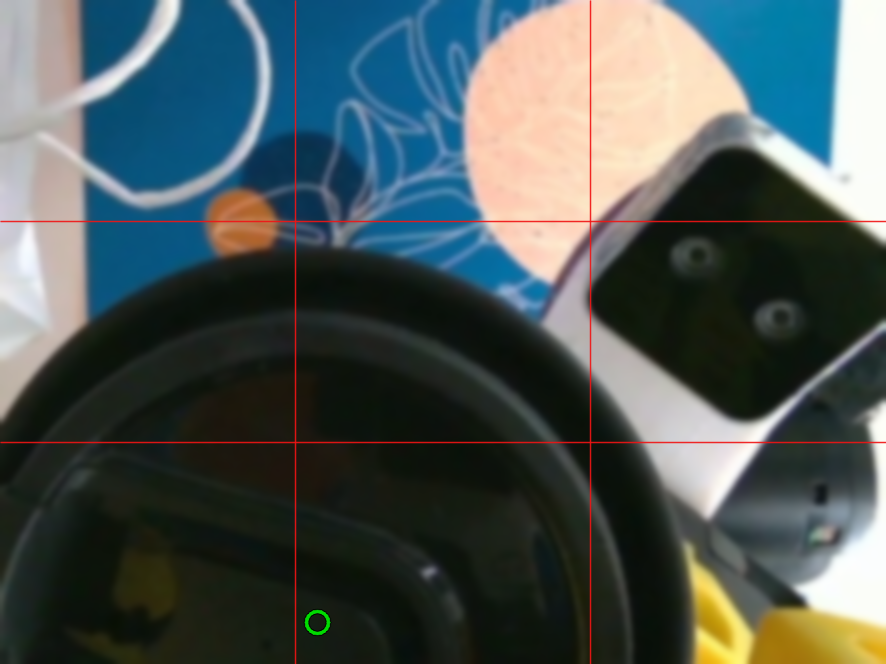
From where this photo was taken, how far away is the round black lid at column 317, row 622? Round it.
The round black lid at column 317, row 622 sits about 9 cm away.
